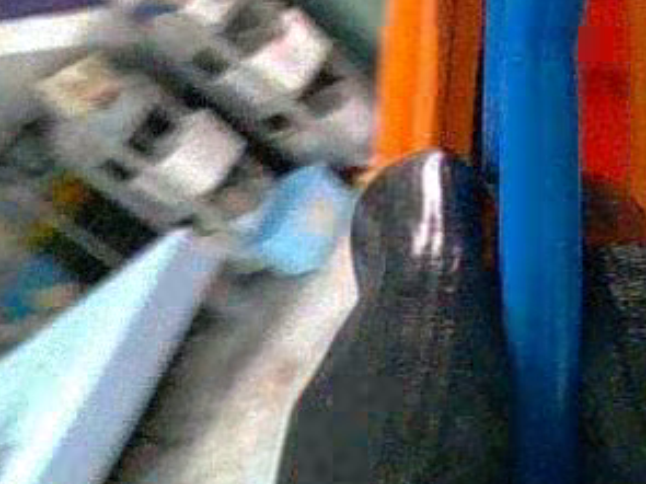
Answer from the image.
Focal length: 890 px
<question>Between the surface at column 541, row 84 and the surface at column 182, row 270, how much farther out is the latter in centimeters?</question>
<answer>80.6</answer>
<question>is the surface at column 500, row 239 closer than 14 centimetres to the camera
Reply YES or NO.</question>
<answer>YES</answer>
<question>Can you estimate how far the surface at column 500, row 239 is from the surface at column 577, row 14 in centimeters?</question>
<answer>2.0</answer>
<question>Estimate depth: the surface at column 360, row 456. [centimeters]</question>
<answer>5.9</answer>
